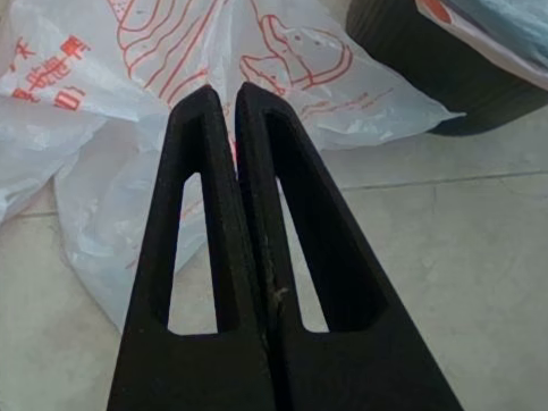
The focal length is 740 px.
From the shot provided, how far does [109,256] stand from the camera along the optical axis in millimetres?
630

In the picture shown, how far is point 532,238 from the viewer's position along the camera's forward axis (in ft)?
2.403

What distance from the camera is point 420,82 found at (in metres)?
0.617

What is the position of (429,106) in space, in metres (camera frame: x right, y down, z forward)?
(0.121, -0.082, 0.624)

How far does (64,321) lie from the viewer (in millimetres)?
647

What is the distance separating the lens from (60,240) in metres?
0.656

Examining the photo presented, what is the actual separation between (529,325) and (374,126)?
0.244 meters

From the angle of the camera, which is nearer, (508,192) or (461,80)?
(461,80)

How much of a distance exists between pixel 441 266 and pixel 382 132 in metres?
0.160

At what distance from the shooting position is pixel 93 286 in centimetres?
63.6

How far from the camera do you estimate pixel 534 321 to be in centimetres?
72.0

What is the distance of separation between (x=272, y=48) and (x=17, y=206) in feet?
0.828

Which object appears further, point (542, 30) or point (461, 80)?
point (461, 80)

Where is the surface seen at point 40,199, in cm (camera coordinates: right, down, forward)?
(-21.3, -0.6, 65.6)

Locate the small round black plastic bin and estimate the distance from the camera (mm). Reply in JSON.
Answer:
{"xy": [406, 38], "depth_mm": 575}

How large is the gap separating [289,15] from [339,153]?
0.494 ft

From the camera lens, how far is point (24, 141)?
54.9cm
